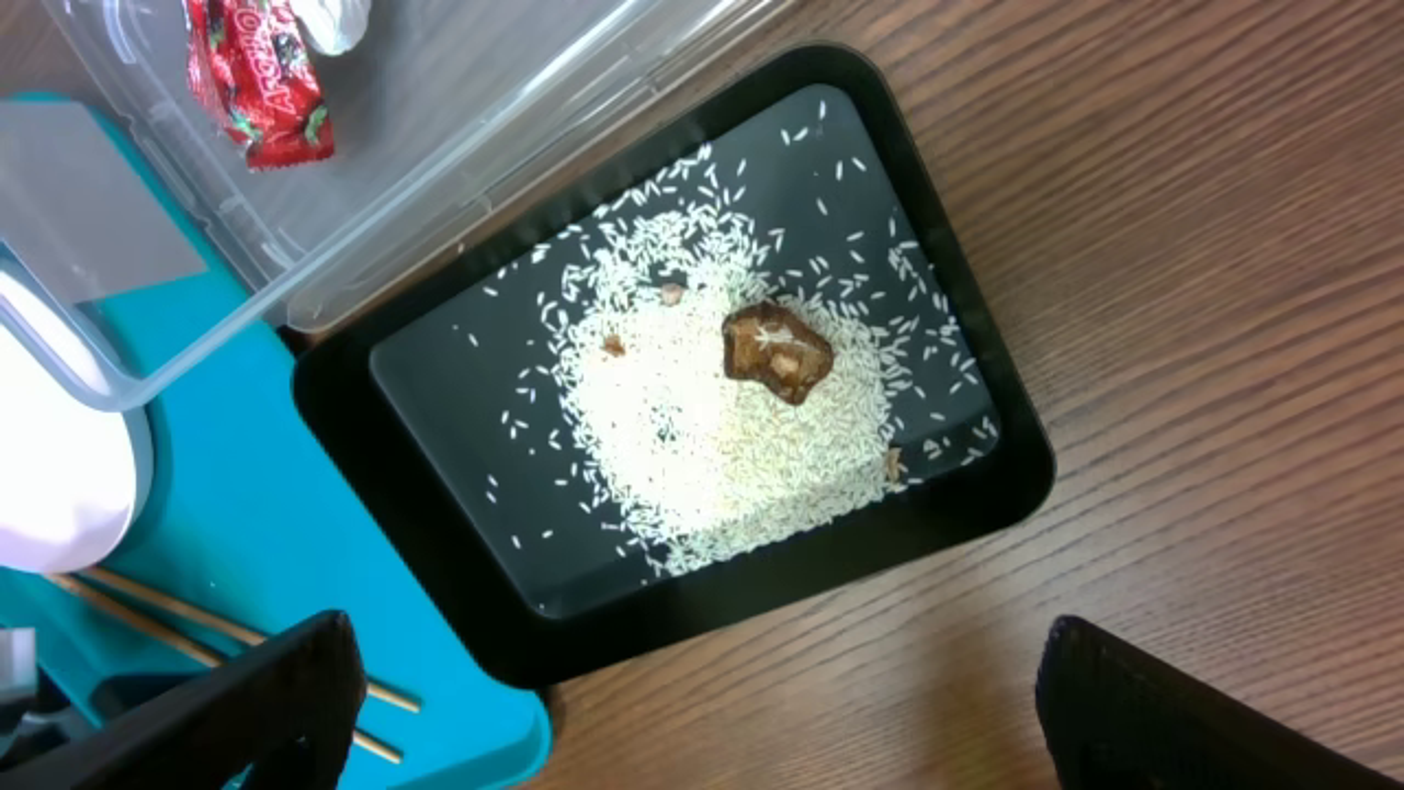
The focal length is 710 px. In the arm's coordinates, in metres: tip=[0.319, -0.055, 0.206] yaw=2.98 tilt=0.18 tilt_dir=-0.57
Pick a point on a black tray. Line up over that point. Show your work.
Black tray: pixel (534, 648)
Where the gripper would land: (782, 305)
Gap right in the image ≈ -0.115 m
Gap up in the image ≈ -0.180 m
Image right, in the arm's axes = (cos(yaw), sin(yaw)) = (cos(2.98), sin(2.98)) = (-0.987, 0.161)
Image up, in the arm's axes = (-sin(yaw), cos(yaw)) = (-0.161, -0.987)
Move = gap right × image right + gap up × image up = -0.115 × (-0.987, 0.161) + (-0.180) × (-0.161, -0.987) = (0.142, 0.159) m
New position = tip + move = (0.319, -0.055) + (0.142, 0.159) = (0.461, 0.104) m
Distance to move = √(0.142² + 0.159²) = 0.213 m
Lined up to begin with (within 0.02 m)? 0.213 ≥ 0.02, so no
